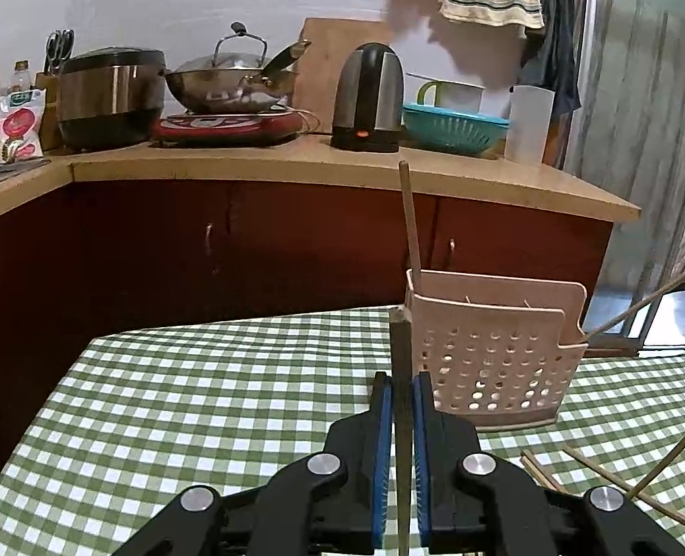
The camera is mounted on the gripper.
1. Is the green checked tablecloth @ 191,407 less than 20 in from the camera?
yes
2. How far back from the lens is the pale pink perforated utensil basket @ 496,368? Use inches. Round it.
13 in
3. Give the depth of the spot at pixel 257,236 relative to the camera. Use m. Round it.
0.71 m
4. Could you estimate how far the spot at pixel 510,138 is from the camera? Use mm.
971 mm
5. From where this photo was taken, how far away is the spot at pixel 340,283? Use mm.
743 mm
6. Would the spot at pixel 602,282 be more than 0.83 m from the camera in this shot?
yes
